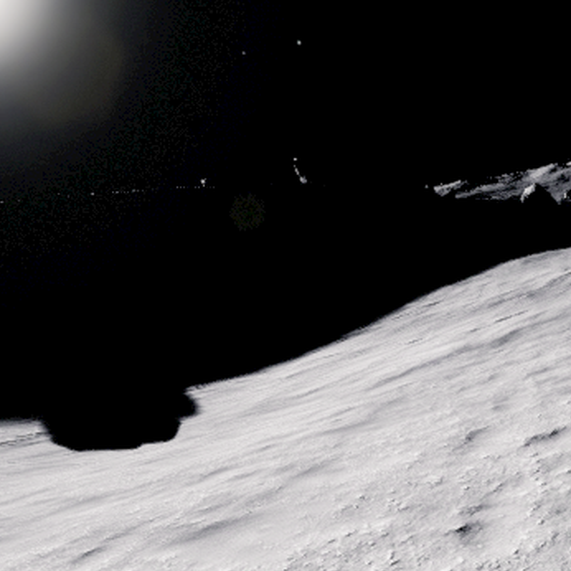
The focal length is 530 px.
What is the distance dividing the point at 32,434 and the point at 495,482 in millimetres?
17393

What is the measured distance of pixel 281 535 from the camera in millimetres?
5112

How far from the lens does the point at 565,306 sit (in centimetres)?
1686

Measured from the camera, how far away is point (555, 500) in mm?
4237

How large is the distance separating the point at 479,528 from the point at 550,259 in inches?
1273

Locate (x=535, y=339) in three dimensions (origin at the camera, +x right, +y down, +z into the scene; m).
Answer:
(6.58, 1.41, 13.34)

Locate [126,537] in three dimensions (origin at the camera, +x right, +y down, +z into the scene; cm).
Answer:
(-178, 288, 626)

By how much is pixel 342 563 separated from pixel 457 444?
2.92 metres

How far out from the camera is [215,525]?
588 cm

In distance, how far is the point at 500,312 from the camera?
65.6ft

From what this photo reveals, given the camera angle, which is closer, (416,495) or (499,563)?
(499,563)

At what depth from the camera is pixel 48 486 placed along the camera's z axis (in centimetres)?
1093

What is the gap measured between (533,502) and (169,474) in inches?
270

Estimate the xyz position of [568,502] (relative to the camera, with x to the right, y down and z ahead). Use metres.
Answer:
(2.30, 1.76, 4.14)

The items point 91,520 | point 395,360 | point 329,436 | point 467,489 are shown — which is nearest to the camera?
point 467,489

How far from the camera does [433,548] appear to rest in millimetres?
4051

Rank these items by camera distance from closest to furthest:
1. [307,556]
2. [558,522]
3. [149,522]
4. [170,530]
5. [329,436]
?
[558,522], [307,556], [170,530], [149,522], [329,436]

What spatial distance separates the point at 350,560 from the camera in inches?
166

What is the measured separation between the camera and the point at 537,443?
5.78 m

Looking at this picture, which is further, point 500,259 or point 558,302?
point 500,259

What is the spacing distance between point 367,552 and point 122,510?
14.7ft

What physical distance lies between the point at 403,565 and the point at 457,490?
1.40m

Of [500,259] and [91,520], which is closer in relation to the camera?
[91,520]
